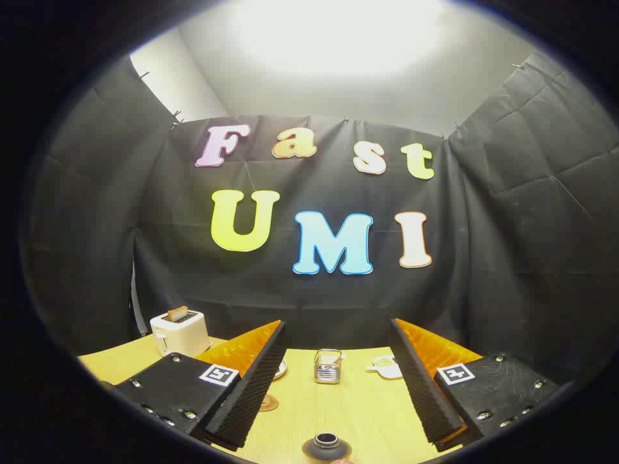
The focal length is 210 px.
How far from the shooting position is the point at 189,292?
2.820 ft

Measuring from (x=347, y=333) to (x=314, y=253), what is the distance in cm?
40.2

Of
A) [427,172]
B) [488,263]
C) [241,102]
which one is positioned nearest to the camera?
[488,263]

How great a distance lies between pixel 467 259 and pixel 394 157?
67.9 cm

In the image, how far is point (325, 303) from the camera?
2.611 feet

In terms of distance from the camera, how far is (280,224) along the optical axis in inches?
35.54

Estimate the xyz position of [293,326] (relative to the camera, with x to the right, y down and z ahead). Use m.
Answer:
(-0.076, 0.439, 0.783)

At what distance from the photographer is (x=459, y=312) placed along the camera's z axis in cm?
67.5

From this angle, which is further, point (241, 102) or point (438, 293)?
point (241, 102)

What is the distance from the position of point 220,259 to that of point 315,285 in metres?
0.45

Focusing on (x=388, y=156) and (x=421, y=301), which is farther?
(x=388, y=156)

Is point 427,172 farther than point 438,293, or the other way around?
point 427,172

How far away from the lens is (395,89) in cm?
160.1

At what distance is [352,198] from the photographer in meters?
0.91

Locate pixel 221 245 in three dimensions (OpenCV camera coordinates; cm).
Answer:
(-40.1, 6.4, 90.0)

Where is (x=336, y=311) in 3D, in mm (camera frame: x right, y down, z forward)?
(99, 364, 782)

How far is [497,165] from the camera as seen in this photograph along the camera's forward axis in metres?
0.59

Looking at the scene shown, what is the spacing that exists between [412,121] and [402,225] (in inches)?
68.63

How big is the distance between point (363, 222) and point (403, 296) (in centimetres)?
39.7

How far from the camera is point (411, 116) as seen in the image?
1728 millimetres

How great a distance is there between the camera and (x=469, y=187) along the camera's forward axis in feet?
2.61

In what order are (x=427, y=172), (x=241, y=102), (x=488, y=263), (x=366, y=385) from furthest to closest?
(x=241, y=102)
(x=427, y=172)
(x=488, y=263)
(x=366, y=385)

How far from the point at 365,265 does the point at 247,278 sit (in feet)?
1.62
